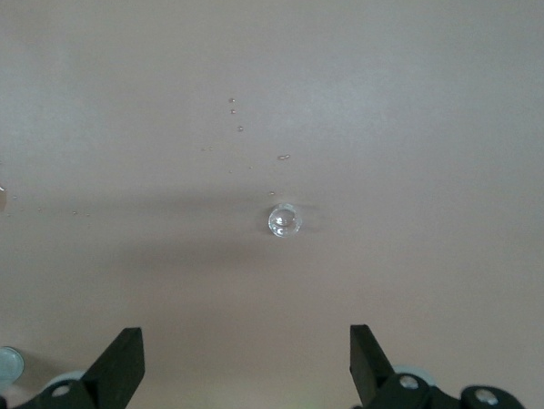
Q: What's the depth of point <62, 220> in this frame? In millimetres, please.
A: approx. 636 mm
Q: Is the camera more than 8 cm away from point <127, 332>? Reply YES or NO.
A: YES
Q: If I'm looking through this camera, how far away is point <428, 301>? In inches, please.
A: approx. 25.4 in
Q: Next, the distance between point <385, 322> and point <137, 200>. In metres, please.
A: approx. 0.505 m
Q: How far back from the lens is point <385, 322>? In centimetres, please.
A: approx. 65.5 cm
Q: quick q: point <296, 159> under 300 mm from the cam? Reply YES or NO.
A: NO
